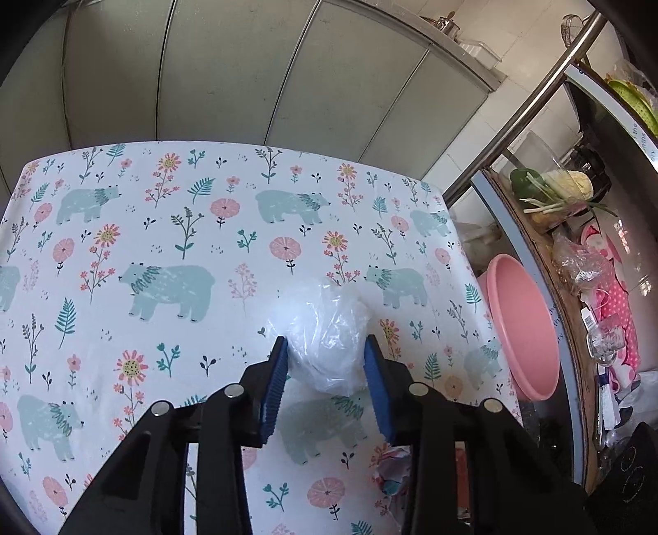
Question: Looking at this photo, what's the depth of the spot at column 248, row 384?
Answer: About 83 millimeters from the camera.

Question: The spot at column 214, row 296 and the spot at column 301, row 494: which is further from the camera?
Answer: My answer is the spot at column 214, row 296.

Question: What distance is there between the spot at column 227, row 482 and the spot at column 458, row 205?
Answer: Looks like 1159 millimeters.

